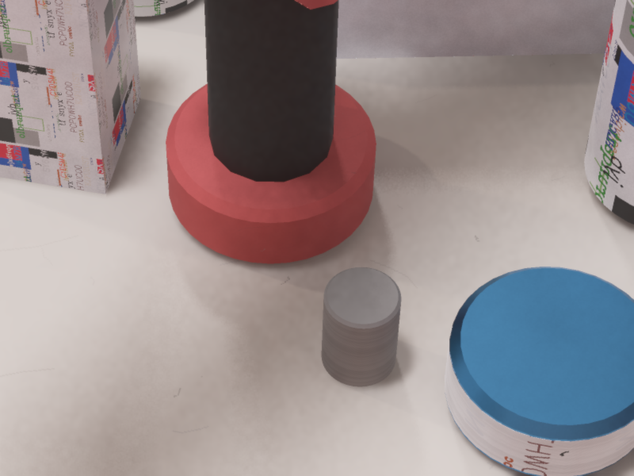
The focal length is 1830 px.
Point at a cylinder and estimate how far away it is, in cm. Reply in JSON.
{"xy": [360, 326], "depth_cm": 72.0}
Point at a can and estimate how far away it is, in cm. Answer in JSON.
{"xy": [544, 371], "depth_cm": 71.5}
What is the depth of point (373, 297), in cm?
72.8
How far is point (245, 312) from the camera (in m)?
0.775
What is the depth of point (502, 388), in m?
0.710
